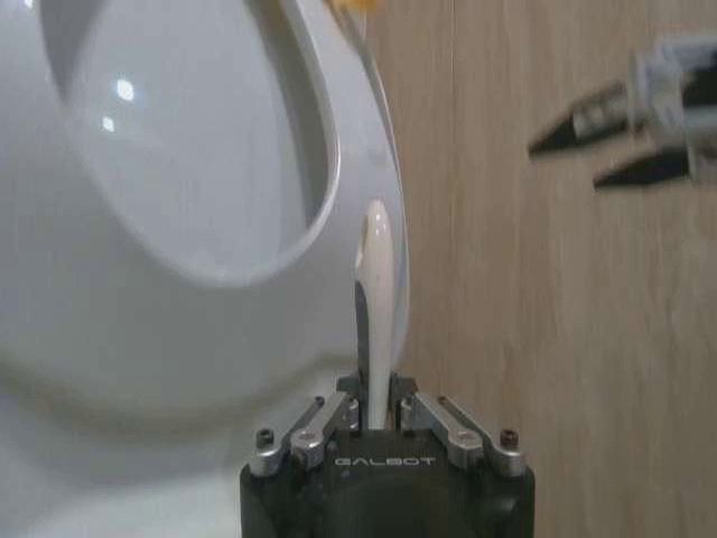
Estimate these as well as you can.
What's the camera's distance to the point at (x=26, y=325)?
(A) 18.4 centimetres
(B) 10.7 centimetres
(C) 31.5 centimetres
A
distance the point at (x=643, y=33) and the point at (x=102, y=61)
(A) 35.0 centimetres
(B) 63.8 centimetres
B
In this image, is the point at (x=117, y=481) over 44 centimetres away from the camera?
(A) Yes
(B) No
B
Is the point at (x=643, y=33) nearer the camera than the point at (x=193, y=71) is?
(A) Yes
(B) No
B
